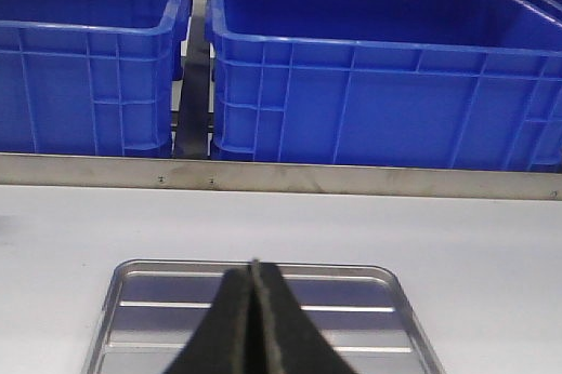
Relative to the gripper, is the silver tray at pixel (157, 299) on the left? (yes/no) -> yes
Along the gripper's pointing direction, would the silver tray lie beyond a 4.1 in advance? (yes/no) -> yes
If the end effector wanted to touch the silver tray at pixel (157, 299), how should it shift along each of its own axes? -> left: 2.8 in, then down: 7.0 in, then forward: 10.1 in
